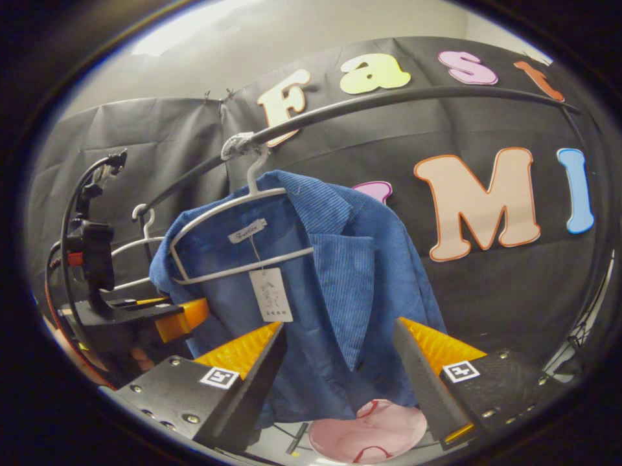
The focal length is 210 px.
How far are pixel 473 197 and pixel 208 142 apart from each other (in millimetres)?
976

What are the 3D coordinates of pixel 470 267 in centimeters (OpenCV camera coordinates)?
(42.1, 10.4, 42.6)

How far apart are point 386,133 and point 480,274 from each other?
20.15 inches

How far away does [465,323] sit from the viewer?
439 millimetres

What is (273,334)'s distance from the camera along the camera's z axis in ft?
0.392

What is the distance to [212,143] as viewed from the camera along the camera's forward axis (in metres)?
0.755

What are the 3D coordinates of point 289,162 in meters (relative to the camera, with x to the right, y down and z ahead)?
(-0.075, -0.264, 0.654)

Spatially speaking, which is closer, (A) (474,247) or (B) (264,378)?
(B) (264,378)

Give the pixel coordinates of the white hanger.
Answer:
(225, 207)

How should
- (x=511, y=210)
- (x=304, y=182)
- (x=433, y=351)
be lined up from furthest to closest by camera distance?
(x=511, y=210) > (x=304, y=182) > (x=433, y=351)

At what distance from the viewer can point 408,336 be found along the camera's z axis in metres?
0.100

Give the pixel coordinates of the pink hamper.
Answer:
[367, 437]

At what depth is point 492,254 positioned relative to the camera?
1.270ft

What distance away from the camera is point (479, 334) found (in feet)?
1.353

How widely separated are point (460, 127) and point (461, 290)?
1.691 feet

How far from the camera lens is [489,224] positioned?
376 millimetres

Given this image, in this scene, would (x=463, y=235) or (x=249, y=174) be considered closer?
(x=249, y=174)

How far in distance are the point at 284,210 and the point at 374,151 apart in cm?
38.9

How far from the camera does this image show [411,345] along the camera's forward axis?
9.1 cm
